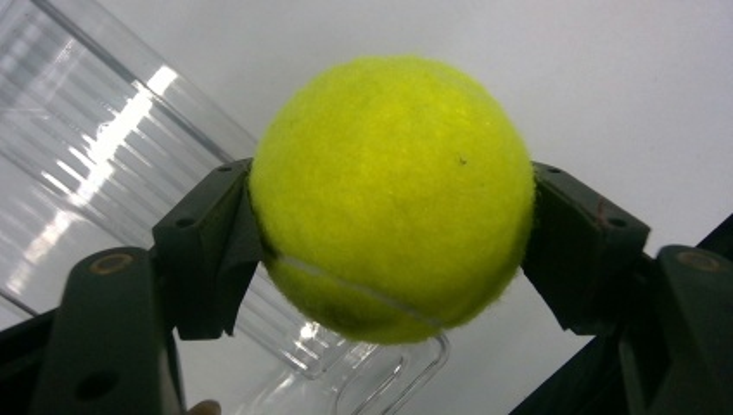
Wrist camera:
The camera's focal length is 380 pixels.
Query: The spot at <260, 383> and the yellow tennis ball at <391, 196>: distance?
A: 11.0 centimeters B: 38.1 centimeters C: 5.9 centimeters D: 20.5 centimeters
Result: D
Query: The spot at <225, 18> and the spot at <121, 33>: distance?
A: 16.4 centimeters B: 9.2 centimeters C: 5.2 centimeters D: 2.9 centimeters
Result: C
Query: The spot at <154, 396> and the spot at <71, 30>: distance?
A: 14.4 centimeters B: 21.1 centimeters
Result: B
Query: The spot at <486, 64> and the spot at <168, 223>: distance?
A: 8.8 centimeters B: 6.1 centimeters C: 18.2 centimeters D: 12.6 centimeters
Result: C
Query: Looking at this photo, what's the depth of the spot at <260, 383>?
A: 76.3 centimeters B: 51.2 centimeters C: 23.0 centimeters D: 34.3 centimeters
Result: C
Query: distance from camera to the yellow tennis ball at <391, 196>?
A: 7.3 centimeters B: 3.8 centimeters
Result: A
Query: Does the camera see the spot at <154, 396> from a shorter distance than the spot at <225, 18>?
A: Yes B: No
Result: A
